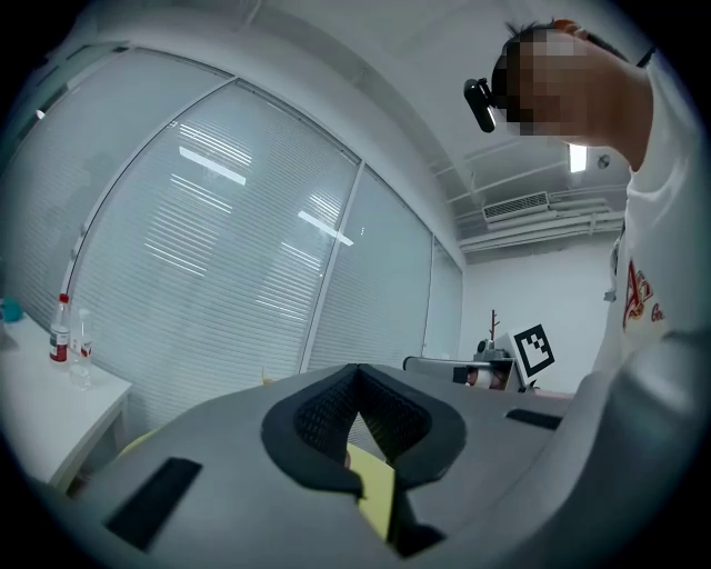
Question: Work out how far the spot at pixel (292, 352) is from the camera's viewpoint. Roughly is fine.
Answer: 0.72 m

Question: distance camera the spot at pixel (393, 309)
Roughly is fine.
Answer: 1.18 m

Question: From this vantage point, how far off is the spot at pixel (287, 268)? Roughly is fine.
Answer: 0.74 m

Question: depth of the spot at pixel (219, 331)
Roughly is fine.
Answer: 0.53 m

